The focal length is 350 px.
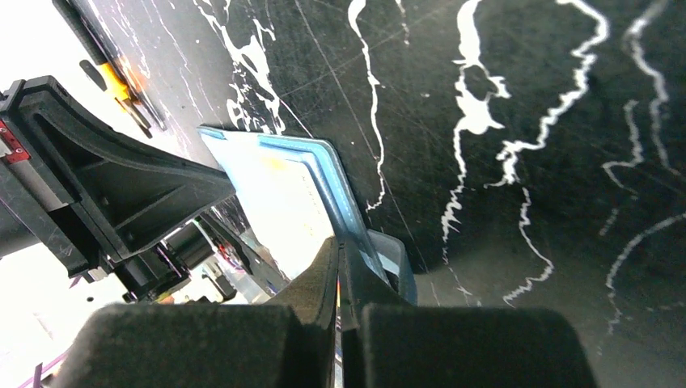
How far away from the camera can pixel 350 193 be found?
0.445 ft

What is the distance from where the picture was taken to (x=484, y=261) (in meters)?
0.10

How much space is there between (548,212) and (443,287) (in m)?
0.06

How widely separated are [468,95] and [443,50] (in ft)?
0.04

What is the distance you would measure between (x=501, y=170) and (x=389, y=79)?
0.03 metres

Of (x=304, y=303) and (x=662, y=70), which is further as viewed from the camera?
(x=304, y=303)

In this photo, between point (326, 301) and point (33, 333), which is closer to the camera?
point (326, 301)

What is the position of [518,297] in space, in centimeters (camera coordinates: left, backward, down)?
(-5.0, -10.0, 2.9)

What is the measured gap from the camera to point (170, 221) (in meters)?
0.23

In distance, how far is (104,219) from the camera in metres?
0.20

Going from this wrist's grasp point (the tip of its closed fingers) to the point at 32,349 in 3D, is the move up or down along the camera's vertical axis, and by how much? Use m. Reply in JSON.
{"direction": "down", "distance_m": 0.147}

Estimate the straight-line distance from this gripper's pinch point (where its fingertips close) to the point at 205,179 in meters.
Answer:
0.13

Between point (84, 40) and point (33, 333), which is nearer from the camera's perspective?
point (84, 40)

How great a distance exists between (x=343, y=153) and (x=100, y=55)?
33.8 cm

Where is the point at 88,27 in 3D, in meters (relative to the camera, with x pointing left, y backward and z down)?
(0.239, -0.324, -0.159)

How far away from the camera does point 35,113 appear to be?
0.525ft

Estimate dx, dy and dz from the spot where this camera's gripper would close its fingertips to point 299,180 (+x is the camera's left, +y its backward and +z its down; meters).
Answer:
(0.017, -0.006, -0.027)

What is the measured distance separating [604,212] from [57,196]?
0.22 meters

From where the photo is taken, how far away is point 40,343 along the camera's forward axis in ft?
1.26

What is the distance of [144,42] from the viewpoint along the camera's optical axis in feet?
0.72

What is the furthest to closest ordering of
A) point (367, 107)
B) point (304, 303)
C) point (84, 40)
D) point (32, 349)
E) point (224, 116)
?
point (32, 349) → point (84, 40) → point (224, 116) → point (367, 107) → point (304, 303)

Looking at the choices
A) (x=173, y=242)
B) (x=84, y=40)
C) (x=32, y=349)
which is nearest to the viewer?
(x=84, y=40)

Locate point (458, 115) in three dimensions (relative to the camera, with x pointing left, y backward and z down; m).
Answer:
(-0.025, -0.078, -0.018)

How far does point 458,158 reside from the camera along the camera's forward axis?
0.280 ft

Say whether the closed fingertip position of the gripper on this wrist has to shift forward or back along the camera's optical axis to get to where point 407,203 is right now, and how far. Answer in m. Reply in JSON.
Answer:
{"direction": "back", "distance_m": 0.036}

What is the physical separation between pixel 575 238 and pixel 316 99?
8.2 cm

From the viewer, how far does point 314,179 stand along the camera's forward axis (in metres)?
0.14
